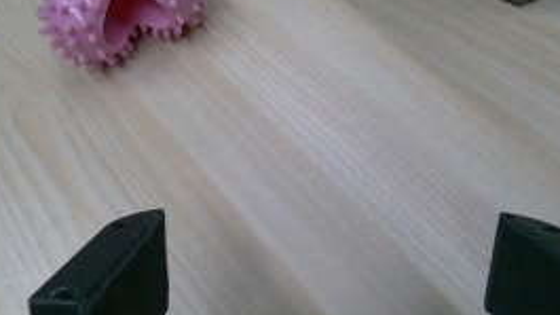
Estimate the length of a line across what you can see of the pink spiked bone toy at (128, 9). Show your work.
True span ≈ 5.4 cm
Endpoints: (39, 9), (201, 9)
Span in the image = 201 - 39 = 162 px
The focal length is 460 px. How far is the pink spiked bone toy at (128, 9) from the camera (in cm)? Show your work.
Depth = focal length * true span / span in the image = 460 * 5.4 / 162 = 15.3 cm
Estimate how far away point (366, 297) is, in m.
0.127
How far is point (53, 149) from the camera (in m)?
0.160
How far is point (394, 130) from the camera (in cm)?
14.8
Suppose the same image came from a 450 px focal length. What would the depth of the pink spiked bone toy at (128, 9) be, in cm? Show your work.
Depth = focal length * true span / span in the image = 450 * 5.4 / 162 = 15.0 cm
